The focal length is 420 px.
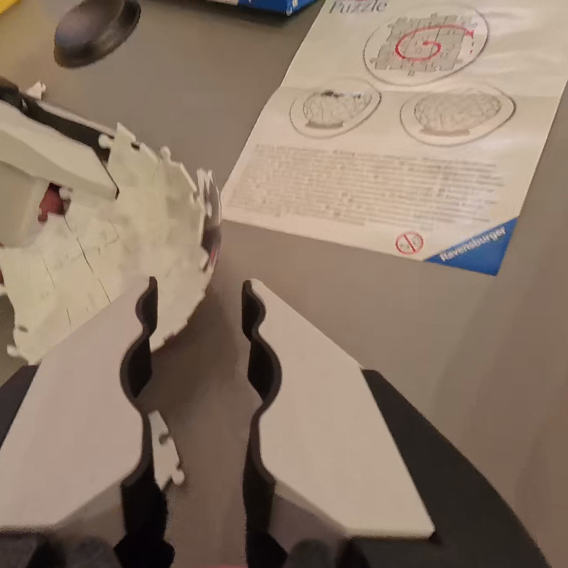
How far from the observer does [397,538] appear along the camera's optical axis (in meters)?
0.063

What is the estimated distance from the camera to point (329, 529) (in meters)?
0.063

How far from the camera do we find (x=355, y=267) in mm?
221

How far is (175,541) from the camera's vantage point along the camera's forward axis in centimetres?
16.9

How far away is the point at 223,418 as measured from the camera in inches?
7.59

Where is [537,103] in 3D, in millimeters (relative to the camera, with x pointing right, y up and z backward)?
(116, 84, -245)

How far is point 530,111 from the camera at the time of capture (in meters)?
0.242

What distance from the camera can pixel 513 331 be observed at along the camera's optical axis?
0.193m

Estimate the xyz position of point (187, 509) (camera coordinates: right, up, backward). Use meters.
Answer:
(-0.044, -0.101, -0.175)

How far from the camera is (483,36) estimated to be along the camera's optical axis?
277mm

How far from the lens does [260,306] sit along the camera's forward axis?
11.8cm
